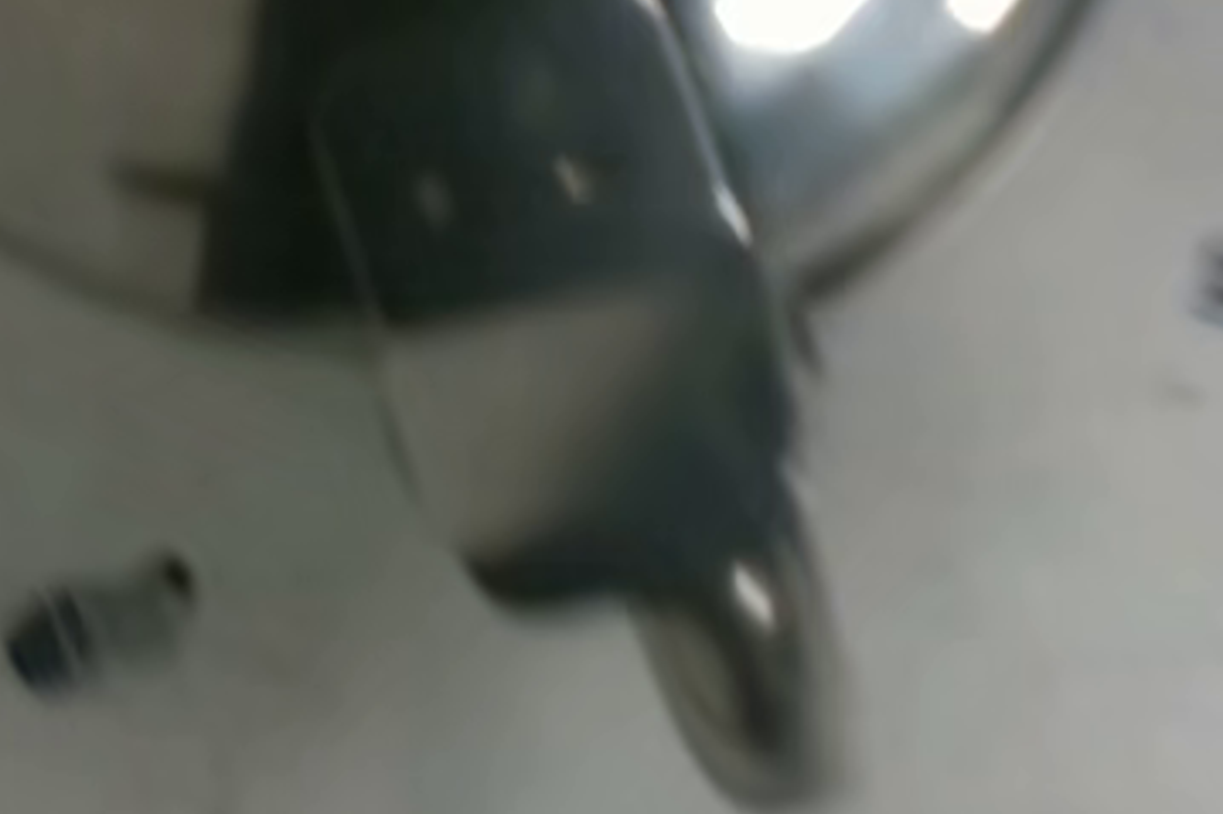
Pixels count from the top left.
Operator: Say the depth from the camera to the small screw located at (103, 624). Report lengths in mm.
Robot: Its depth is about 199 mm.
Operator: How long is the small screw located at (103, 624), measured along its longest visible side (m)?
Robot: About 0.020 m, I think.
